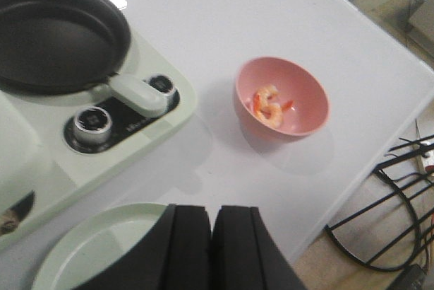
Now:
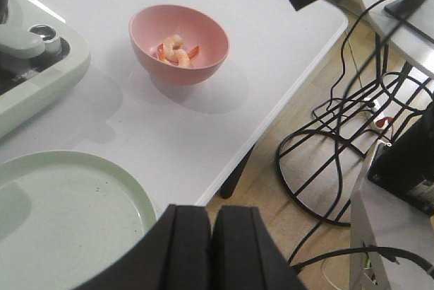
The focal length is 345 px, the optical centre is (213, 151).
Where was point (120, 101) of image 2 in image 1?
[210, 149]
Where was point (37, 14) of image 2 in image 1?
[151, 55]
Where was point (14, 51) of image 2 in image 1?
[139, 110]
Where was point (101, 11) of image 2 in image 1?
[201, 45]
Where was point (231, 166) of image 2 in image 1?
[311, 241]
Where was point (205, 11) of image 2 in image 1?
[299, 57]
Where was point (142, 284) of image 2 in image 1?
on the gripper
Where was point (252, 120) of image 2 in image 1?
[336, 190]
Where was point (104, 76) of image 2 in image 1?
[197, 118]
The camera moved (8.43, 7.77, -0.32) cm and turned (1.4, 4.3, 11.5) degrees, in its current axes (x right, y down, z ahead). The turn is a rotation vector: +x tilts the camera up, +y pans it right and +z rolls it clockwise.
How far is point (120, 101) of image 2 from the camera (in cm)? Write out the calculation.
Match in image 1: (210, 149)
Lens distortion: small
With the camera's turn undone = (210, 149) rotated by (-1.4, -4.3, -11.5) degrees = (185, 161)
Disparity in x = 185 - 120 = 65 px
Pixels from centre = 185 - 213 = -28 px
Depth = (focal length * move right - pixels from centre * move ahead) / disparity = (345 * 8.43 - (-28) * (-0.32)) / 65 = (2908.35 - 8.96) / 65 = 2899.39 / 65 = 44.6 cm
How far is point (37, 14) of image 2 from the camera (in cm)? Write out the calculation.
Match in image 1: (151, 55)
Lens distortion: small
With the camera's turn undone = (151, 55) rotated by (-1.4, -4.3, -11.5) degrees = (107, 79)
Disparity in x = 107 - 37 = 70 px
Pixels from centre = 107 - 213 = -106 px
Depth = (focal length * move right - pixels from centre * move ahead) / disparity = (345 * 8.43 - (-106) * (-0.32)) / 70 = (2908.35 - 33.92) / 70 = 2874.43 / 70 = 41.1 cm
